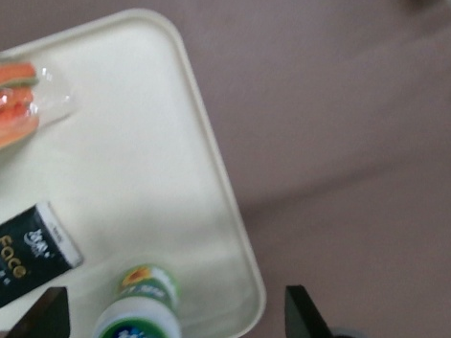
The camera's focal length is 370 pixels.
How far back from the lens is the tray at <151, 172>?
[A] 29 centimetres [B] 13 centimetres
Answer: [A]
Determine the left-right offset of the tray at <151, 172> from the fingertips.
[A] 3 centimetres left [B] 3 centimetres right
Answer: [A]
